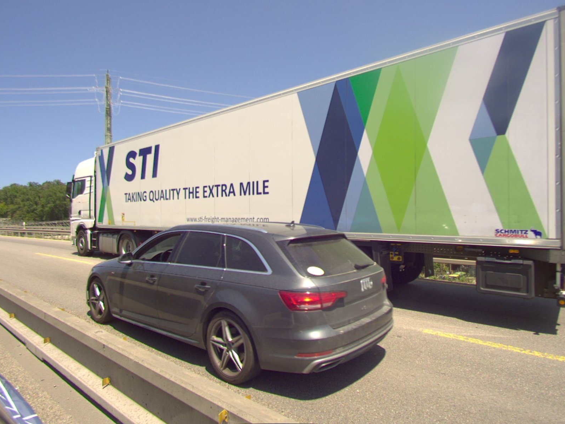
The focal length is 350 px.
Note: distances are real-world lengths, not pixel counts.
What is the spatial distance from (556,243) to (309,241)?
3336mm

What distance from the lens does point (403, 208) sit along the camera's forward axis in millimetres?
5399

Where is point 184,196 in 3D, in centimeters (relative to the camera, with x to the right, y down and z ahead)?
(-256, -39, 923)

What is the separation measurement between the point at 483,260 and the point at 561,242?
8.54ft

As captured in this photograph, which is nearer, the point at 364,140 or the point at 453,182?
the point at 453,182

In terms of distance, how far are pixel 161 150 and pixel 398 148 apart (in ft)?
22.6

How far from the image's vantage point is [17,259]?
13918mm

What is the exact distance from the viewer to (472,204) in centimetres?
485

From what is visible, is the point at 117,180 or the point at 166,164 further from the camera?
the point at 117,180

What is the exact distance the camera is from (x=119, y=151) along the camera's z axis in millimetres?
11631

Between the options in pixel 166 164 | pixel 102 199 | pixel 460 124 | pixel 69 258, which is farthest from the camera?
pixel 69 258

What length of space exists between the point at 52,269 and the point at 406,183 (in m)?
10.8

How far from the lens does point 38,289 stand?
7.63 metres

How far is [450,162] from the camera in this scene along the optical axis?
5.02 m

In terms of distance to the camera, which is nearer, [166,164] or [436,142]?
[436,142]

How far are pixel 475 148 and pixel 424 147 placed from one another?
0.66 meters

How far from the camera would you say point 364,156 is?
586cm

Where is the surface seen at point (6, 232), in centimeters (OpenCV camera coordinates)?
(-2610, 192, 3317)

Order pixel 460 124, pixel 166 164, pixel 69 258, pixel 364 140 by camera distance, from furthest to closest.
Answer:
1. pixel 69 258
2. pixel 166 164
3. pixel 364 140
4. pixel 460 124

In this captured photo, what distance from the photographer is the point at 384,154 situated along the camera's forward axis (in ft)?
18.6

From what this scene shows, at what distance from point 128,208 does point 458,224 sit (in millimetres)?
9687

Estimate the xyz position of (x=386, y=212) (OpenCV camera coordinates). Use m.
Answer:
(1.66, 0.01, 5.63)

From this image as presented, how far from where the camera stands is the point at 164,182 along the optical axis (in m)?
9.83
